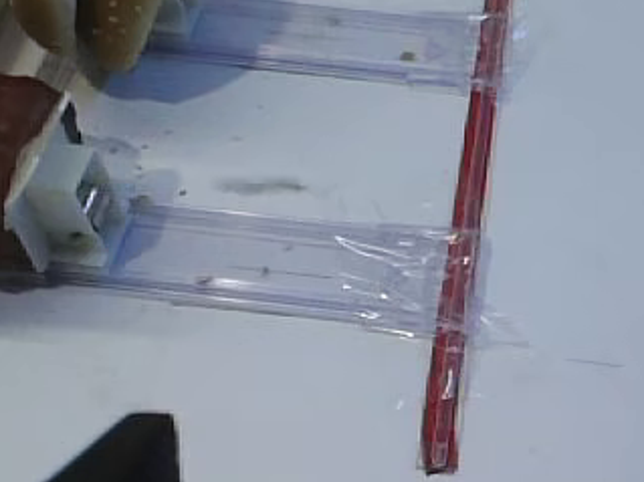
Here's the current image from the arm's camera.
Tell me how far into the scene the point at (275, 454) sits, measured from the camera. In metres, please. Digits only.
0.302
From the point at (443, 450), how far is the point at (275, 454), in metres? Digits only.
0.050
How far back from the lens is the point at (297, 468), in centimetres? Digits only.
29.9
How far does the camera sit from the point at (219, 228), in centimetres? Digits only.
35.1
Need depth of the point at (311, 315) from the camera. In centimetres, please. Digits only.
32.8
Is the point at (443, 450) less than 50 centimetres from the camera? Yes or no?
Yes
